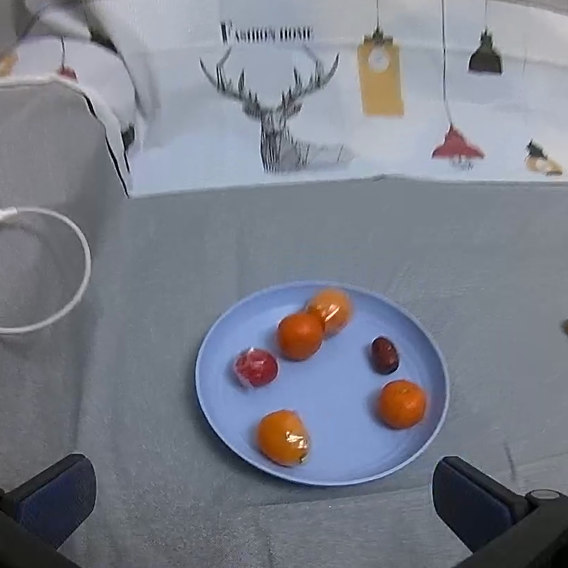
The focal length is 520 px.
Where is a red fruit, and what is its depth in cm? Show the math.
Location: (257, 367)
Edge pixels: (233, 371), (278, 364)
Apparent span = sqrt((278 - 233)^2 + (371 - 364)^2) = 46 px
Actual span ≈ 3.5 cm
Distance from the camera = focal length * actual span / apparent span = 520 * 3.5 / 46 = 39.6 cm
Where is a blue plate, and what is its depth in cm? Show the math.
Location: (416, 435)
Edge pixels: (195, 373), (447, 396)
Apparent span = sqrt((447 - 195)^2 + (396 - 373)^2) = 253 px
Actual span ≈ 19.5 cm
Distance from the camera = focal length * actual span / apparent span = 520 * 19.5 / 253 = 40.1 cm
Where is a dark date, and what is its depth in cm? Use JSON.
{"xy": [383, 355], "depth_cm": 41.6}
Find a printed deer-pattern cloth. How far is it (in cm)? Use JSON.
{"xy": [423, 100], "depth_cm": 65.6}
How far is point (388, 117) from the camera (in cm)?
65.7
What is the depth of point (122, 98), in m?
0.568
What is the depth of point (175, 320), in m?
0.464
